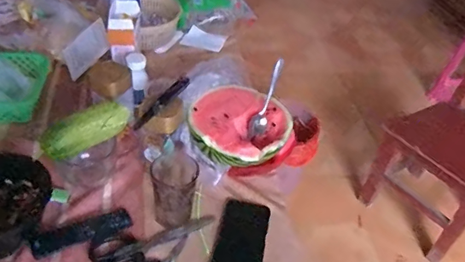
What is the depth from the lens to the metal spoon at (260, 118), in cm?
78.9
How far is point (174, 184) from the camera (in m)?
0.67
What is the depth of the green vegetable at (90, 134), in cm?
69.4
